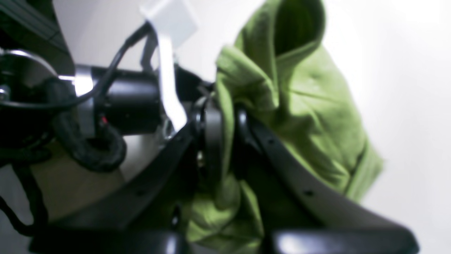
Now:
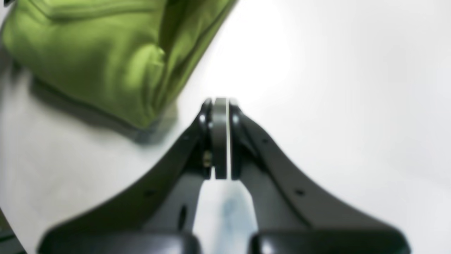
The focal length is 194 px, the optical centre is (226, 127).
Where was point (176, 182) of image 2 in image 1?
on the gripper
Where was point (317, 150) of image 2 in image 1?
out of view
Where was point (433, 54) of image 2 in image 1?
out of view
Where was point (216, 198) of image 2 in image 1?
out of view
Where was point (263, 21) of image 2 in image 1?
[423, 137]
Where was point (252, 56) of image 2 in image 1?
[414, 169]
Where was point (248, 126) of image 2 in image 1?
on the gripper
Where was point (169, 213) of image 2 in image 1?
on the gripper
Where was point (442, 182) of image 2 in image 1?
out of view
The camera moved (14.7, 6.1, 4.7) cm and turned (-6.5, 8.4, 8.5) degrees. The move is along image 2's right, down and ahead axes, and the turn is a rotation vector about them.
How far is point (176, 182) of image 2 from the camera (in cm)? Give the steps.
In image 1: it moves with the camera, so can't triangulate
Depth by eye ≈ 6.3 cm
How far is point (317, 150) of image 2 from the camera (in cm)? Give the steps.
In image 1: out of view, so can't triangulate
Depth by eye ≈ 17.4 cm
